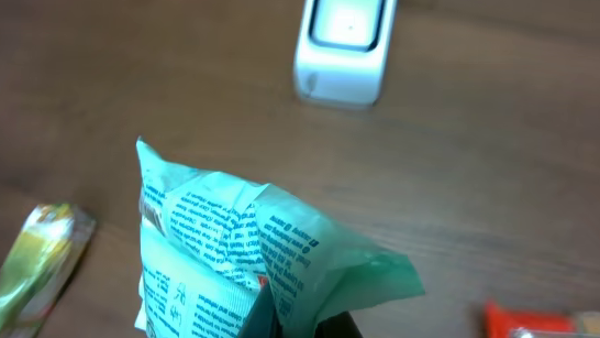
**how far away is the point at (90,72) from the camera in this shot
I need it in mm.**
Around 464 mm.

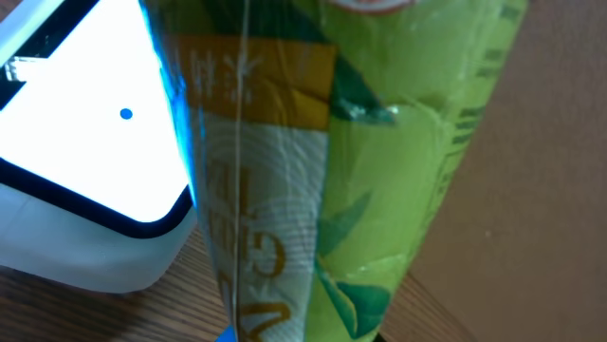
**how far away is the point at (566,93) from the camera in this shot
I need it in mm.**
Around 173 mm.

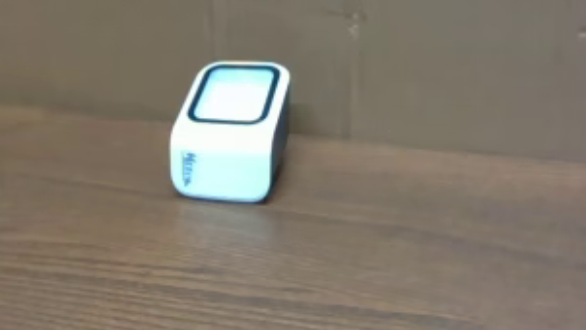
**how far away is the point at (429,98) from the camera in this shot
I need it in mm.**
Around 628 mm.

